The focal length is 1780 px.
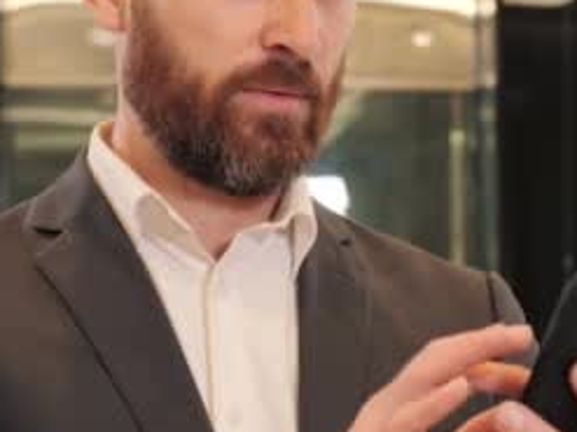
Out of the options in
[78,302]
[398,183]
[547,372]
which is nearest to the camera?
[547,372]

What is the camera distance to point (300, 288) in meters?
1.54

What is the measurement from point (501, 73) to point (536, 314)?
669 mm

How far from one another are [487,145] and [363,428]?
3.74 m

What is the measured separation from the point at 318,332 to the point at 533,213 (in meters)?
3.46

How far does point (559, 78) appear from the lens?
16.2 feet

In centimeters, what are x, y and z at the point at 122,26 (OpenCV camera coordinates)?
(-14, -16, 151)

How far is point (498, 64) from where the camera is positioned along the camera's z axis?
4924 mm

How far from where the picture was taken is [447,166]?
4.92m

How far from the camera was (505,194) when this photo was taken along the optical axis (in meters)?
4.90

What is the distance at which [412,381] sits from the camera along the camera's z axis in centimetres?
122

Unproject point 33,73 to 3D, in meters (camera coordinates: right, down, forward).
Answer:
(-0.70, -0.39, 4.86)

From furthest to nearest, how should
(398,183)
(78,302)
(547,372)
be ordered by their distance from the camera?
(398,183)
(78,302)
(547,372)

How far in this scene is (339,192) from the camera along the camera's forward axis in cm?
483

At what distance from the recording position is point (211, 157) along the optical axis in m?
1.44

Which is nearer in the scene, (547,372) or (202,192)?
(547,372)

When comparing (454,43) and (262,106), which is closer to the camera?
(262,106)

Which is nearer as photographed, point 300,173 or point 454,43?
point 300,173

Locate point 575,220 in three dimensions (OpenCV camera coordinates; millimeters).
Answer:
(790, 13, 4914)

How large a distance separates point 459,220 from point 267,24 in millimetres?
3537

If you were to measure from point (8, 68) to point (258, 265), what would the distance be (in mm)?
3450

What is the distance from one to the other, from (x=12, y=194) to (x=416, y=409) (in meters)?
3.75

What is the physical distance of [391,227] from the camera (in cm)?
487
